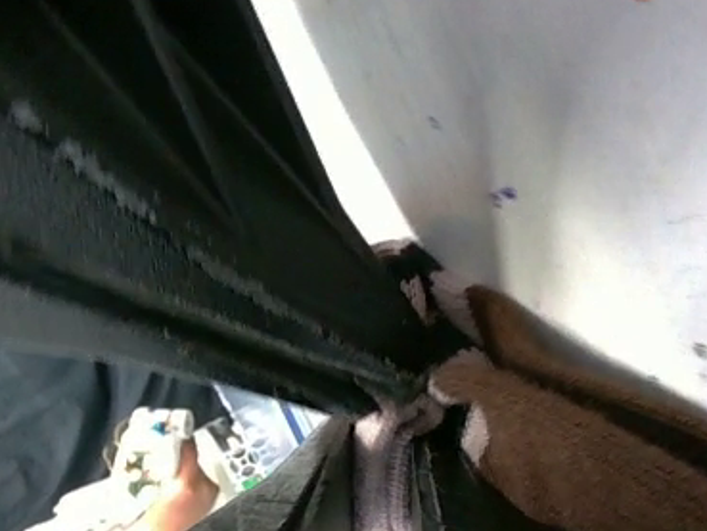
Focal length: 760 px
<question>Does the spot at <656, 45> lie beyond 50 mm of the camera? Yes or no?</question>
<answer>yes</answer>
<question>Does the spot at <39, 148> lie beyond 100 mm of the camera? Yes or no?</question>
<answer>no</answer>
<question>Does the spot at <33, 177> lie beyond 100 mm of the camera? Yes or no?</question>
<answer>no</answer>
